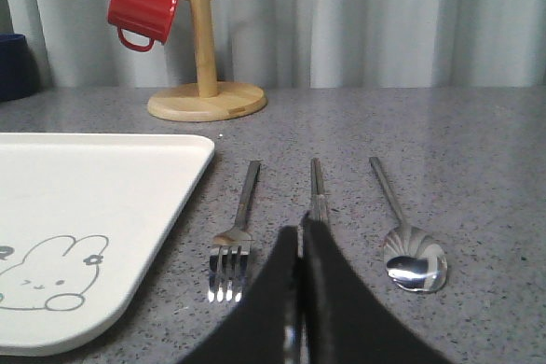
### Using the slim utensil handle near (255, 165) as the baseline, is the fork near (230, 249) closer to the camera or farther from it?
closer

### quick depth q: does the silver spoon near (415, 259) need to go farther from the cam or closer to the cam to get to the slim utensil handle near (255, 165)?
farther

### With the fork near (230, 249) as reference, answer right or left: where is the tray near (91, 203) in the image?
left

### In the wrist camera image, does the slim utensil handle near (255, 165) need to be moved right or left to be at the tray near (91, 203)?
left

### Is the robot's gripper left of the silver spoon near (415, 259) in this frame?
Yes

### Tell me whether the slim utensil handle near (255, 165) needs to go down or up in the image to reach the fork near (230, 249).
down

